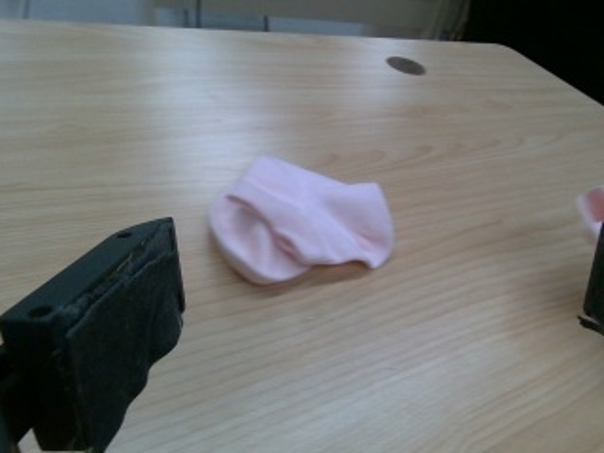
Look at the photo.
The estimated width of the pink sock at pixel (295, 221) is 9.9 centimetres.
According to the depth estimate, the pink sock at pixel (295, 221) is 22.3 centimetres from the camera.
